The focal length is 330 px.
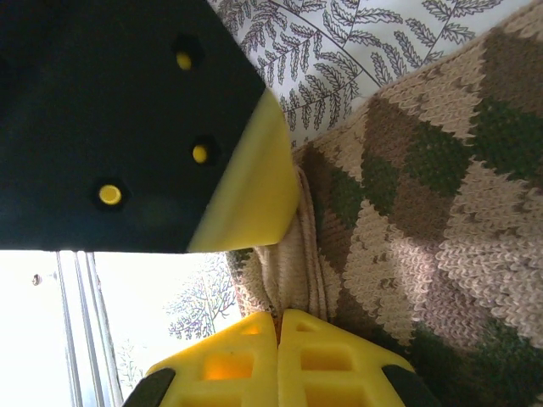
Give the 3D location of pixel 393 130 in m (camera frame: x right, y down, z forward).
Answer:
(0.029, -0.018, 0.082)

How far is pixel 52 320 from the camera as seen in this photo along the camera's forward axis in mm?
247

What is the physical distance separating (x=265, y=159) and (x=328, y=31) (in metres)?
0.066

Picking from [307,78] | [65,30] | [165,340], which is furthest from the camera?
[165,340]

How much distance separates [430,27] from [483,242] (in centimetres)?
5.8

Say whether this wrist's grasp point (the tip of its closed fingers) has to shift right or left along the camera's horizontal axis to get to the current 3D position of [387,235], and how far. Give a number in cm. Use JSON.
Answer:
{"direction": "right", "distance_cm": 2.7}

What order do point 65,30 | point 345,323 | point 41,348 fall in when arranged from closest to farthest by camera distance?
1. point 65,30
2. point 345,323
3. point 41,348

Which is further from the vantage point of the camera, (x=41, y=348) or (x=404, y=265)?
(x=41, y=348)

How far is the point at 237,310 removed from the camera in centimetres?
12.4

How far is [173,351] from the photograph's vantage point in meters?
0.148

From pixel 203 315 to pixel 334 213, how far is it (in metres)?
0.077

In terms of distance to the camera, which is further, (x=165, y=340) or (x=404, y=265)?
(x=165, y=340)

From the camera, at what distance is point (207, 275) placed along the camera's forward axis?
0.137 metres

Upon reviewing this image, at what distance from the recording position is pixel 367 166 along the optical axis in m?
0.086

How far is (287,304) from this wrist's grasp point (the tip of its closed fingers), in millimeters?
7

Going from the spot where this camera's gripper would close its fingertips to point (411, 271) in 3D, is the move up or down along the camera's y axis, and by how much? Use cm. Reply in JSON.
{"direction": "up", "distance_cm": 2.0}

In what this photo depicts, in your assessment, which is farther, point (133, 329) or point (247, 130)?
point (133, 329)

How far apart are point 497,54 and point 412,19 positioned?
0.030m

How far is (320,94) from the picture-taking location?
10.7 centimetres

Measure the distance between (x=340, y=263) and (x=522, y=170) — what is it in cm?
4.7

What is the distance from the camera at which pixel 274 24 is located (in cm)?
12.3

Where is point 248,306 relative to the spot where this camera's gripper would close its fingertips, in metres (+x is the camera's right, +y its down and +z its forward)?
(-0.009, -0.005, 0.004)

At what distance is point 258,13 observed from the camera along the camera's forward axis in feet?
0.423

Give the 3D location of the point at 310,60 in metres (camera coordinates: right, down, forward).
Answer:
(0.012, -0.048, 0.111)

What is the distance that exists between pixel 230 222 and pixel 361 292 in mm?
44

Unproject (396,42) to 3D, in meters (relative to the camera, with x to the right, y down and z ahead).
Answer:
(0.034, -0.045, 0.092)

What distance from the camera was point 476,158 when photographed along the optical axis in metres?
0.069
